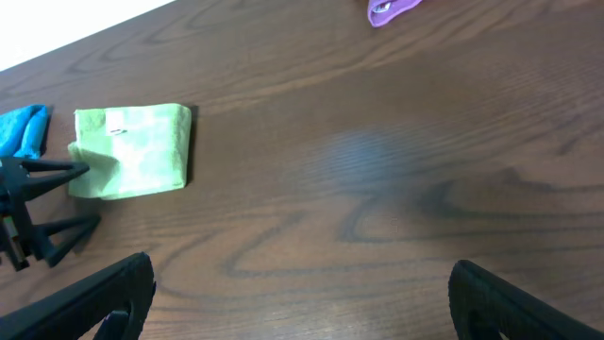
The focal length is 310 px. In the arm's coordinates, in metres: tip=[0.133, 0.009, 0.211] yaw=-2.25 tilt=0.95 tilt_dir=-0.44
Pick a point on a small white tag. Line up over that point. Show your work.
Small white tag: at (114, 116)
Spot straight below the gripper: (376, 311)
Gap right in the image ≈ -0.330 m
Gap up in the image ≈ 0.251 m
Image right, in the arm's axes = (cos(yaw), sin(yaw)) = (cos(-2.25), sin(-2.25)) = (-0.628, -0.778)
Image up, in the arm's axes = (-sin(yaw), cos(yaw)) = (0.778, -0.628)
Move = gap right × image right + gap up × image up = -0.330 × (-0.628, -0.778) + 0.251 × (0.778, -0.628) = (0.403, 0.099) m
Goal = tip + move = (0.133, 0.009) + (0.403, 0.099) = (0.536, 0.108) m
Length of the move = √(0.403² + 0.099²) = 0.415 m
Lined up before the move (within 0.02 m)? 0.415 ≥ 0.02, so no
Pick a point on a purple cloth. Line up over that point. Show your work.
Purple cloth: at (380, 20)
Spot straight below the gripper: (376, 311)
Gap right in the image ≈ 0.047 m
Gap up in the image ≈ 0.373 m
Image right, in the arm's axes = (cos(yaw), sin(yaw)) = (cos(-2.25), sin(-2.25)) = (-0.628, -0.778)
Image up, in the arm's axes = (-sin(yaw), cos(yaw)) = (0.778, -0.628)
Move = gap right × image right + gap up × image up = 0.047 × (-0.628, -0.778) + 0.373 × (0.778, -0.628) = (0.261, -0.271) m
Goal = tip + move = (0.133, 0.009) + (0.261, -0.271) = (0.394, -0.262) m
Length of the move = √(0.261² + (-0.271)²) = 0.376 m
Lined up before the move (within 0.02 m)? 0.376 ≥ 0.02, so no
